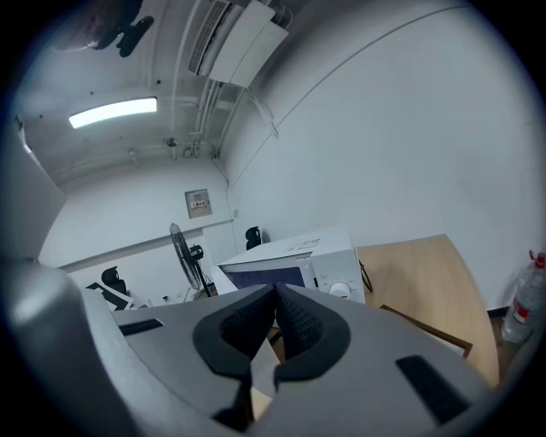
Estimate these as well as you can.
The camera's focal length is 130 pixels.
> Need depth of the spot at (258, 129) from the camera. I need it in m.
1.64 m
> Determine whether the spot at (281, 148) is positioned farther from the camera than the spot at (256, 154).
no
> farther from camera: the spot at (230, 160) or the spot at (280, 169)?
the spot at (230, 160)
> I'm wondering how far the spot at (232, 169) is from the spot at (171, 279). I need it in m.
2.55 m
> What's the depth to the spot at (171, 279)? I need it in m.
2.01 m
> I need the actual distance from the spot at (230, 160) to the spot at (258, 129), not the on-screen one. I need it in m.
1.11 m
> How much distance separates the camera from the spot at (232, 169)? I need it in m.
2.53 m
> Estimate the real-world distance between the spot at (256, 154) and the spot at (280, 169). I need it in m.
0.59 m
